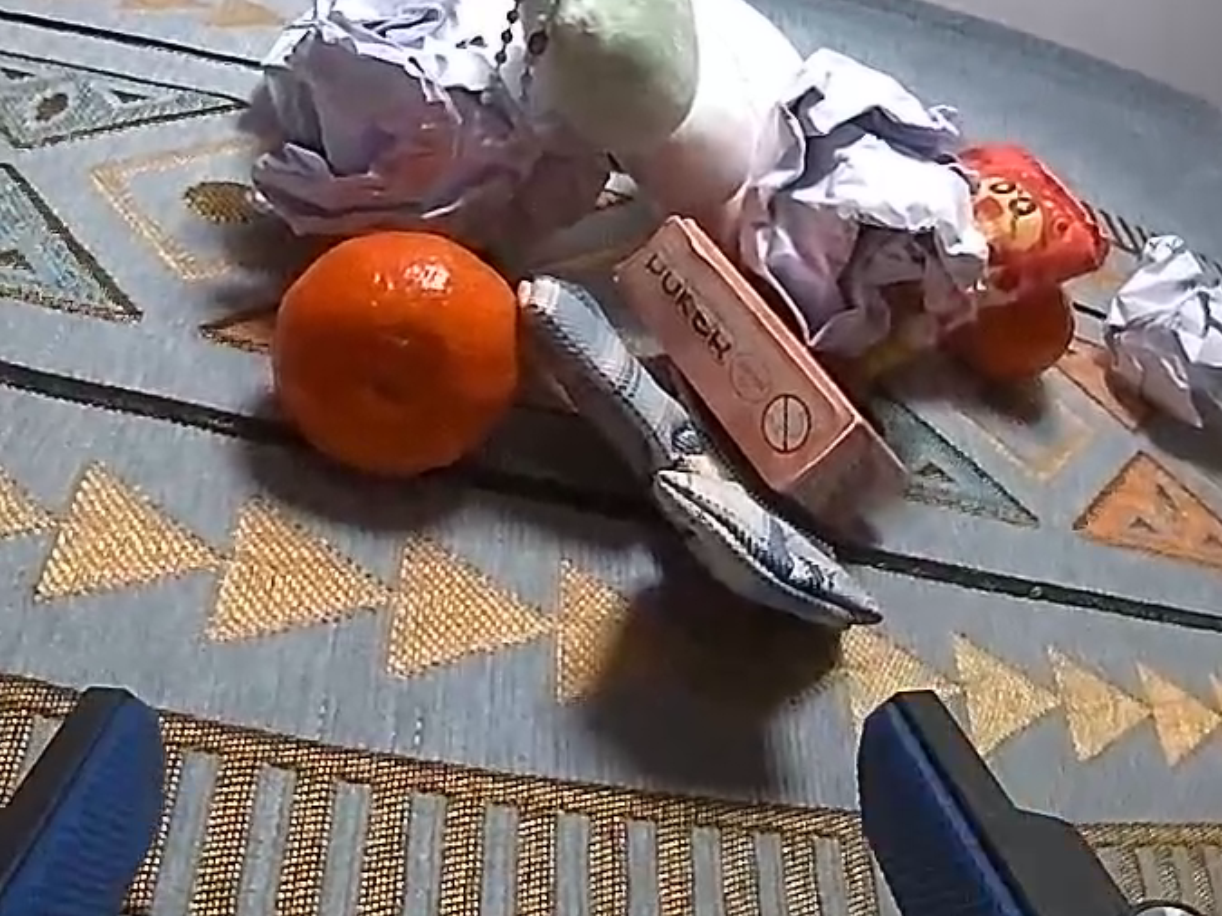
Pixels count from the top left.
[request] If I want to set a napkin beside the orange at pixel (x=399, y=323) on the side away from the green plush toy, which side of the orange at pixel (x=399, y=323) is that in the image, right or left?
a. right
b. left
[reply] b
[request] Would rotating the camera to the right push the orange at pixel (x=399, y=323) further from the centre of view?
a. no
b. yes
[reply] b
